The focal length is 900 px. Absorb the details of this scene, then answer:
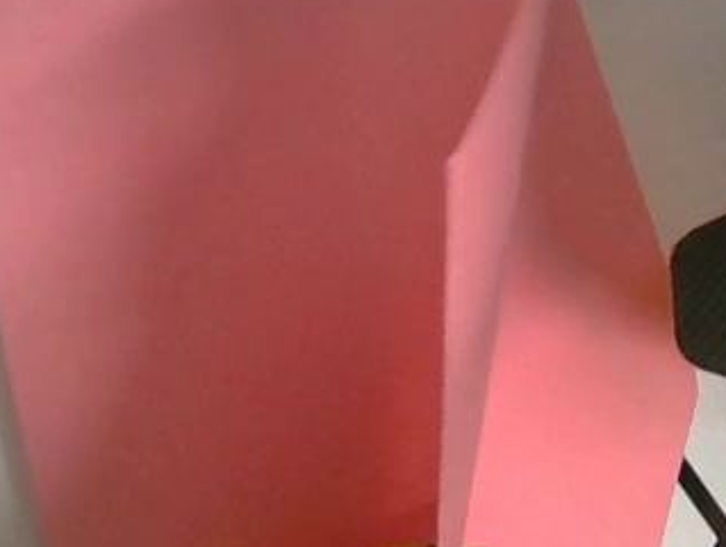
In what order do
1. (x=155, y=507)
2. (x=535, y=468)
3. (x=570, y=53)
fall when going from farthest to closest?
1. (x=570, y=53)
2. (x=535, y=468)
3. (x=155, y=507)

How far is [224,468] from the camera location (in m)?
0.10

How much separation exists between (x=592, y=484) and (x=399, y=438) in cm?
3.1

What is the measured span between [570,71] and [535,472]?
0.205ft

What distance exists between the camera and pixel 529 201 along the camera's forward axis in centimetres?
12.8

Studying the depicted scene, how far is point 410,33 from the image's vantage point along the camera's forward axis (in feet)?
0.41

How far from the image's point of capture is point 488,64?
0.13 meters

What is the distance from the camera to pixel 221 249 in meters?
0.10

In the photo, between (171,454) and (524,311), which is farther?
(524,311)

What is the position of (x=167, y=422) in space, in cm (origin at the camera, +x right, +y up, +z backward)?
(-2.0, -1.6, -9.5)

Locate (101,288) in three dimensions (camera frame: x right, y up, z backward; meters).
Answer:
(-0.027, -0.002, -0.096)

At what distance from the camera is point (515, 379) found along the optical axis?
11.8 centimetres

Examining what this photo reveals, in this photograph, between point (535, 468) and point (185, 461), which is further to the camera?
point (535, 468)

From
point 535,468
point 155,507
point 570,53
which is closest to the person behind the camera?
point 155,507

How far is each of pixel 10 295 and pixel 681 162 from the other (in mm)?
106

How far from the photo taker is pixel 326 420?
10.4 cm

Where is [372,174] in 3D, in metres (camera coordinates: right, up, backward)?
(0.001, 0.013, -0.115)

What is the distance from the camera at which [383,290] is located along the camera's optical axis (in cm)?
11.1

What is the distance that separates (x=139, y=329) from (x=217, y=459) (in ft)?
0.05

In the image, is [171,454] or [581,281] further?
[581,281]

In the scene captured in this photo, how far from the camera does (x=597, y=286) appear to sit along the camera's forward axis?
130mm

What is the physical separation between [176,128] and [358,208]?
0.079ft
